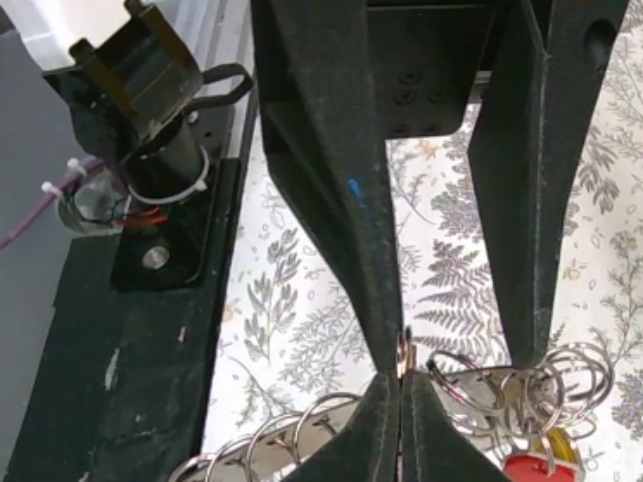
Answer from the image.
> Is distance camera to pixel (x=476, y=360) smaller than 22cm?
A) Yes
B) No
B
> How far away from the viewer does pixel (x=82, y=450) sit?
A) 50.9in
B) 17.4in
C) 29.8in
B
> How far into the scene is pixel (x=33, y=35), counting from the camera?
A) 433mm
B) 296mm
A
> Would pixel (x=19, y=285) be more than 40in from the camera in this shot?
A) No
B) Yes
A
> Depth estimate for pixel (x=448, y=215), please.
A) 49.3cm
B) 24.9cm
A
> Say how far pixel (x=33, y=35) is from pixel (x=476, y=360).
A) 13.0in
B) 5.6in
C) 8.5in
A
